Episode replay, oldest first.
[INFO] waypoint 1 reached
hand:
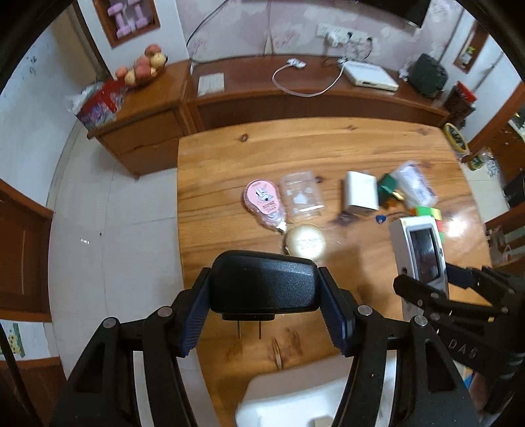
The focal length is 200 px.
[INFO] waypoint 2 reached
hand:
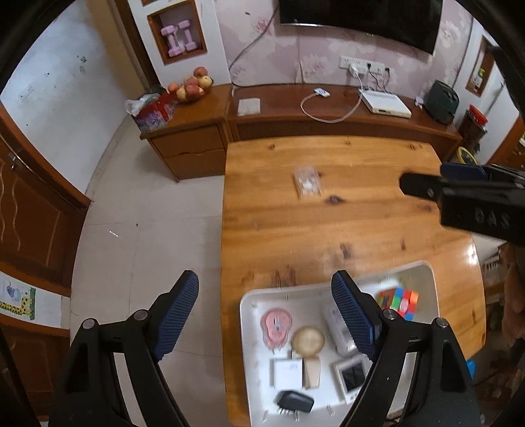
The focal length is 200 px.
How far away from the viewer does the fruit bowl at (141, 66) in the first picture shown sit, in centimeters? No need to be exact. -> Approximately 55 cm
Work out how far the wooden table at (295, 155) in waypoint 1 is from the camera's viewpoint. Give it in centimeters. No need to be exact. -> Approximately 30 cm
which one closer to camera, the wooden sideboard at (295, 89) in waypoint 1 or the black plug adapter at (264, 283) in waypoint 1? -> The black plug adapter
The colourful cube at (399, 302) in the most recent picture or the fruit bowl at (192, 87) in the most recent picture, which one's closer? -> The colourful cube
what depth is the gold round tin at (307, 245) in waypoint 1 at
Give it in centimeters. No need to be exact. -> Approximately 24 cm
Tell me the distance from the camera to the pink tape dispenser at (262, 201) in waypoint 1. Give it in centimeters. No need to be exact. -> Approximately 25 cm
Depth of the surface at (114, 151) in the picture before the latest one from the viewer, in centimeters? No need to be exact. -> Approximately 74 cm
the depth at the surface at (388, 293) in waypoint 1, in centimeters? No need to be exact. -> Approximately 23 cm
